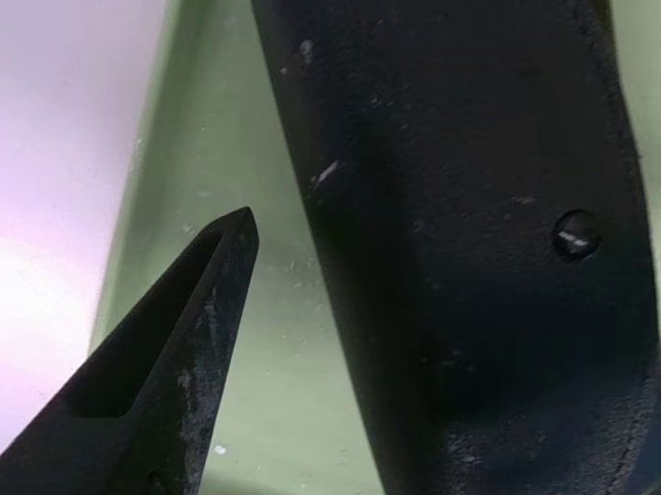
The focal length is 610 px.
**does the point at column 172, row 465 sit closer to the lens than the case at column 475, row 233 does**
yes

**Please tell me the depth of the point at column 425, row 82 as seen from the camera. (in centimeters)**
10 centimetres from the camera.

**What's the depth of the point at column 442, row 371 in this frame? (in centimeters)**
Around 11 centimetres.

